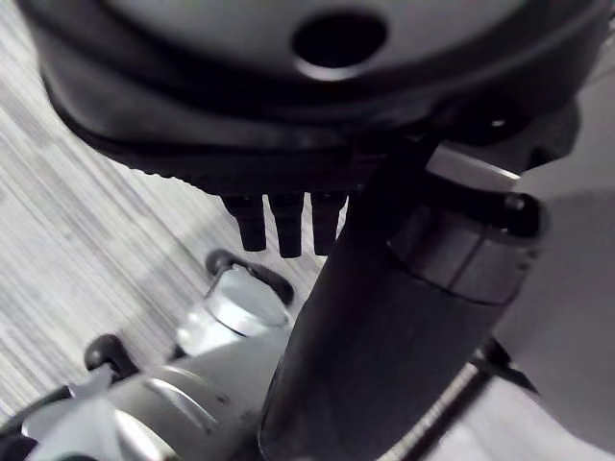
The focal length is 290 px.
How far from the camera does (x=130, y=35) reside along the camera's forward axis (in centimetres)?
4.2

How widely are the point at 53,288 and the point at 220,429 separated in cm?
64.0

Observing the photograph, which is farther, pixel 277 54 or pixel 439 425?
pixel 439 425

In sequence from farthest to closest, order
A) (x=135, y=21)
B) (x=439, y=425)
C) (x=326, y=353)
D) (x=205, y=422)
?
(x=439, y=425) > (x=205, y=422) > (x=326, y=353) > (x=135, y=21)

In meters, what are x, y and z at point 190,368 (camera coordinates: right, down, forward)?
(-0.081, 0.078, 0.181)

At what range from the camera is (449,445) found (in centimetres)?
68.0

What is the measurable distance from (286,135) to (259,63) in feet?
0.05

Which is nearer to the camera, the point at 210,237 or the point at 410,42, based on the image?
the point at 410,42

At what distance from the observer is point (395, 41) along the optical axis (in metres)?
0.04

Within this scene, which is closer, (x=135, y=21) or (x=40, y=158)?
(x=135, y=21)

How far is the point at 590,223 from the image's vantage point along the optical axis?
226mm

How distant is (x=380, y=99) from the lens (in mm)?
51

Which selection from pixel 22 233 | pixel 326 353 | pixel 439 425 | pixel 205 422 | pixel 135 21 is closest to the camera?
pixel 135 21

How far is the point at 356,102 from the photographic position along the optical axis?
5.2 cm

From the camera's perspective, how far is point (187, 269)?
618mm

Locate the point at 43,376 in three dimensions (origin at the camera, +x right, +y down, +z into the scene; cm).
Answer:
(-54.3, 26.1, 56.1)

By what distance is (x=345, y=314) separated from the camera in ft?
0.21

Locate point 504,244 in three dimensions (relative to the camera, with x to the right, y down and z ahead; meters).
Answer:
(0.028, 0.000, 0.045)

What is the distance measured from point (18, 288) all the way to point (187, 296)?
12.21 inches

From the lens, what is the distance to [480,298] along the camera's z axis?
1.99 inches

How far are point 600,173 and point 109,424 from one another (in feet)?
1.11

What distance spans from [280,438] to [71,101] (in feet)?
0.31
